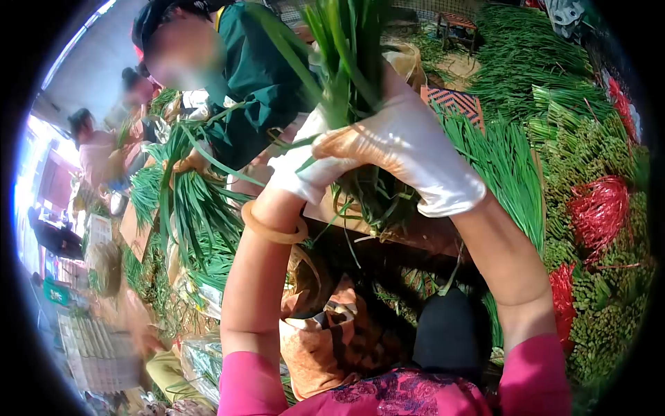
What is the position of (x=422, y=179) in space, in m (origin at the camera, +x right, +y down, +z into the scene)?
(0.058, -0.020, 0.141)

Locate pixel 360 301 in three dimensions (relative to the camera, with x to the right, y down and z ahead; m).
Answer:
(0.066, 0.300, 0.639)

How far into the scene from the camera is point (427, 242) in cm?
45.7

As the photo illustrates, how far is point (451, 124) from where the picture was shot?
1.721 ft

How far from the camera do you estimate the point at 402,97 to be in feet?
0.42

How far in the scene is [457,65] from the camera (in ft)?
3.86

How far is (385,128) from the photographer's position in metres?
0.13

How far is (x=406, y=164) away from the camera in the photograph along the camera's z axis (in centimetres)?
13.9

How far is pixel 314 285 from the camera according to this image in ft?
2.02

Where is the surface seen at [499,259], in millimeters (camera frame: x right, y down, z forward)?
(154, 49, 159)

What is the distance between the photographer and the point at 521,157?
1.443 feet

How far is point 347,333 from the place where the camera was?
1.338ft
